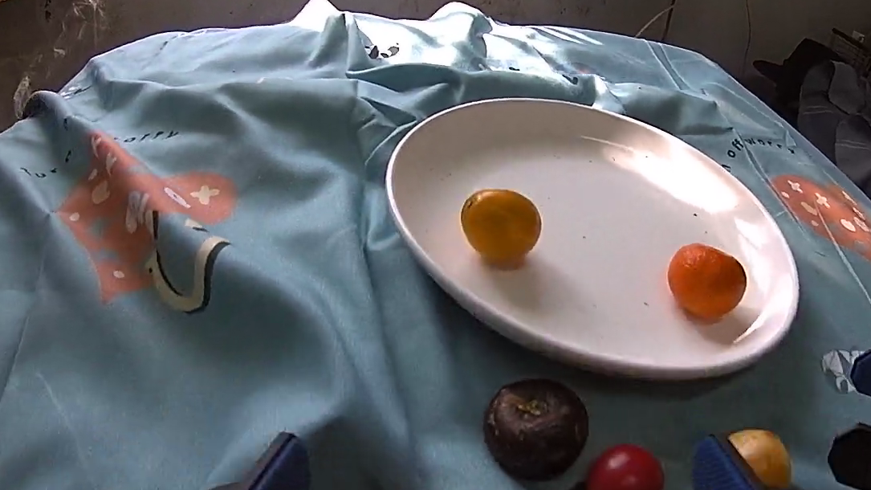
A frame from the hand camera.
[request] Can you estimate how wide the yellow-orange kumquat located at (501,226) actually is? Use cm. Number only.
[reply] 4.1
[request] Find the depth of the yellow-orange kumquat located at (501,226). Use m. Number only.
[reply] 0.242
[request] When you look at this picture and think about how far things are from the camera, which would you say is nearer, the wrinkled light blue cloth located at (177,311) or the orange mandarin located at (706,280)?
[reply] wrinkled light blue cloth
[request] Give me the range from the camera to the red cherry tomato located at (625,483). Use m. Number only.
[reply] 0.171
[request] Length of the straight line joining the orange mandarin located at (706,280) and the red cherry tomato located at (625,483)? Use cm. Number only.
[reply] 12.2
